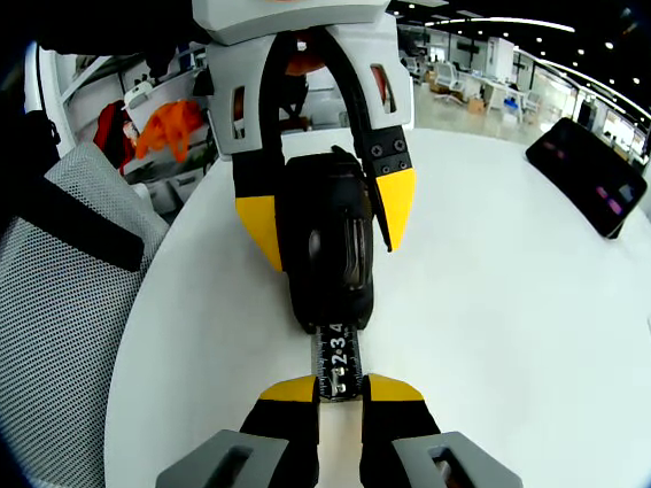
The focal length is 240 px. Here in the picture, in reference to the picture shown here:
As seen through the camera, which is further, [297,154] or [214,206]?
[297,154]

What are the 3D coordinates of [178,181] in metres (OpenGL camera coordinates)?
(-0.882, 0.377, -1.234)

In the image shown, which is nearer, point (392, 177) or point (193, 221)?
point (392, 177)

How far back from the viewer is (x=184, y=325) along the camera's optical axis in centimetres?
15.2

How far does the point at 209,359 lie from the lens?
0.13 metres

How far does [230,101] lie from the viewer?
10.2 centimetres

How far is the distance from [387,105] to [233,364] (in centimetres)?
17.0

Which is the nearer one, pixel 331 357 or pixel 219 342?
pixel 331 357

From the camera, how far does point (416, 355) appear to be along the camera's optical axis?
0.12 m

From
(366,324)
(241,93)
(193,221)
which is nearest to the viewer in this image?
(241,93)

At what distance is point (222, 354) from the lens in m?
0.14

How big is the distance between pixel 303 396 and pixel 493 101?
468.0cm

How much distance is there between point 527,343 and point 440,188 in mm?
181

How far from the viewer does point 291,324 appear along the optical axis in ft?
0.49

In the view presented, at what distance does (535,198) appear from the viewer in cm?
22.1

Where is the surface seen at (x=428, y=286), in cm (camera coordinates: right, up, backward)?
(7.2, -2.9, -15.7)

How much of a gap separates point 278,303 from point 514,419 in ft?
0.58

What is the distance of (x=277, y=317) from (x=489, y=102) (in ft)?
15.09

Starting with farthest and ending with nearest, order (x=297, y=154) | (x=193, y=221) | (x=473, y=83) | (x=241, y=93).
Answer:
(x=473, y=83) > (x=297, y=154) > (x=193, y=221) > (x=241, y=93)

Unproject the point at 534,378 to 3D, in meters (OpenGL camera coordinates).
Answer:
(0.134, -0.086, -0.095)

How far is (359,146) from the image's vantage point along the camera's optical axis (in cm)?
11.5

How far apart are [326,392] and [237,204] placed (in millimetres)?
109

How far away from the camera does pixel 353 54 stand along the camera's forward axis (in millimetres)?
86
